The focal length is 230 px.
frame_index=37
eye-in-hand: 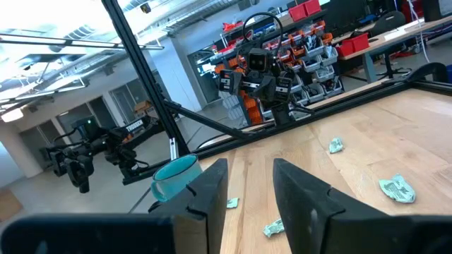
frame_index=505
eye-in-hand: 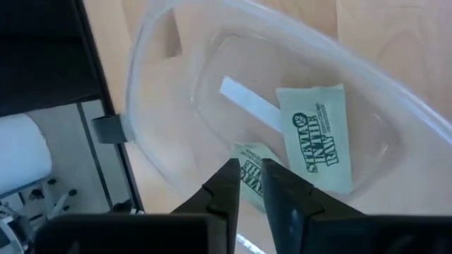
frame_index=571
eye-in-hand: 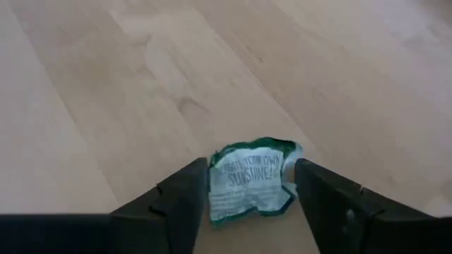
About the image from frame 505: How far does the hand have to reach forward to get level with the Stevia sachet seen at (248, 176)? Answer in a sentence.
In the gripper's forward direction, the gap from the tips to the Stevia sachet seen at (248, 176) measures 31 mm.
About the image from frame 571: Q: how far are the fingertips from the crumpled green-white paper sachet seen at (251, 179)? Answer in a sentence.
The crumpled green-white paper sachet seen at (251, 179) is located 18 mm from the end effector's fingertips.
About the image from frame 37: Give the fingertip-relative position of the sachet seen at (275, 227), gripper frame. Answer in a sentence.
The move that takes the tool tip to the sachet seen at (275, 227), in its own frame, is 63 mm right, 212 mm down and 180 mm forward.
